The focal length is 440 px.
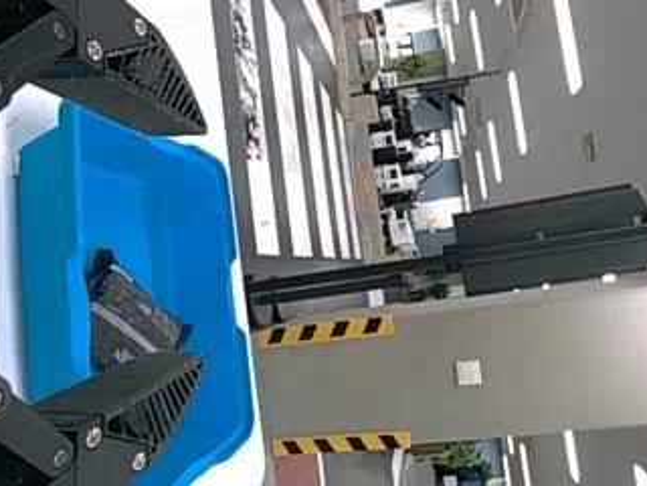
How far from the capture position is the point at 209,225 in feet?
1.734

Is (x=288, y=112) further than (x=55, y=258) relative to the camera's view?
Yes

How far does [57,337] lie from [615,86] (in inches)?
167.70

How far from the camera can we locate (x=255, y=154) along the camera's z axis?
117.56 inches

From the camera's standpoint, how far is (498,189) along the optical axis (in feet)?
23.721

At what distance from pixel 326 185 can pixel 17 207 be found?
469.5cm

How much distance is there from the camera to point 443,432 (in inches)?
91.37

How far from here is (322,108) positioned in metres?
5.370

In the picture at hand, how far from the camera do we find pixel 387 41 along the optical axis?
730.8cm

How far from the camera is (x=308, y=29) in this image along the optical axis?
523.8 cm

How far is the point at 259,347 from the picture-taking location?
2.595 m

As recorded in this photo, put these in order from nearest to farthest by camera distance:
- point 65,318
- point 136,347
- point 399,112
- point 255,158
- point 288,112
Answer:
point 65,318, point 136,347, point 255,158, point 288,112, point 399,112

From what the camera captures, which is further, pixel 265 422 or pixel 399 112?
pixel 399 112

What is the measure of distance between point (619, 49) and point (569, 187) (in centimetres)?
172.6

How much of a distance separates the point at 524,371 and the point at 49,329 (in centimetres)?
237.1

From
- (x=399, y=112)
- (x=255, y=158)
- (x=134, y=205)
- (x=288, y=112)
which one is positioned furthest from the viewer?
(x=399, y=112)

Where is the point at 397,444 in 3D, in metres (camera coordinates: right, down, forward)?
(0.406, 1.104, 2.375)

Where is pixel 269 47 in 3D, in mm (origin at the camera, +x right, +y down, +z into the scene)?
(-432, -1596, 3620)

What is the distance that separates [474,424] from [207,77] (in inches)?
88.13

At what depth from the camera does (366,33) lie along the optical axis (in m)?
7.357

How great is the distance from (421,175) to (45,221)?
754.5 centimetres

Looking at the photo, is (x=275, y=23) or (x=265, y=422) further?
(x=275, y=23)

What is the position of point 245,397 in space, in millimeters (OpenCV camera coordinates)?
(-88, 178, 514)
